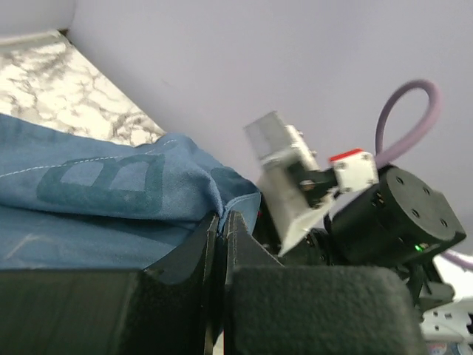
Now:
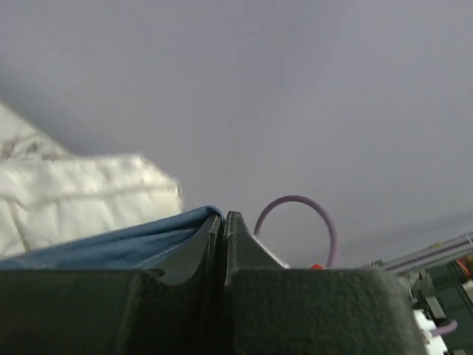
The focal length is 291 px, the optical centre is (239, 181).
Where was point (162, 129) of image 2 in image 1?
[234, 103]
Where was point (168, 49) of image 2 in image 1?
[237, 31]
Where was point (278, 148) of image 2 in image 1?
[339, 113]
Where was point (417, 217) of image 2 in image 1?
out of view
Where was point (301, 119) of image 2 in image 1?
[360, 80]
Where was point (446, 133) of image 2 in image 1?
out of view
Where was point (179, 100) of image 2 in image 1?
[247, 75]
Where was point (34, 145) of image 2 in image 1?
[139, 119]
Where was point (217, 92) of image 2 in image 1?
[278, 63]
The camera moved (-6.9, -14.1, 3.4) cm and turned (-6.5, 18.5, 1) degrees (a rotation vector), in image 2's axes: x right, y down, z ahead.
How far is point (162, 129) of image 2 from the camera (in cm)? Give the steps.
In image 1: (234, 103)
Lens distortion: small
With the camera's turn undone = (234, 103) rotated by (6.5, -18.5, -1) degrees = (132, 61)
Disparity in y = 61 - 129 = -68 px
Pixels from centre = 61 - 181 = -120 px
Depth = (focal length * move down - pixels from centre * move ahead) / disparity = (291 * (-14.1) - (-120) * 3.4) / (-68) = (-4103.1 - (-408)) / (-68) = -3695.1 / (-68) = 54.3 cm
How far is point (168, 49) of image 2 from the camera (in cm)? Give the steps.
In image 1: (237, 31)
Lens distortion: small
With the camera's turn undone = (237, 31) rotated by (6.5, -18.5, -1) degrees = (132, -24)
Disparity in y = -24 - 49 = -73 px
Pixels from centre = -24 - 181 = -205 px
Depth = (focal length * move down - pixels from centre * move ahead) / disparity = (291 * (-14.1) - (-205) * 3.4) / (-73) = (-4103.1 - (-697)) / (-73) = -3406.1 / (-73) = 46.7 cm
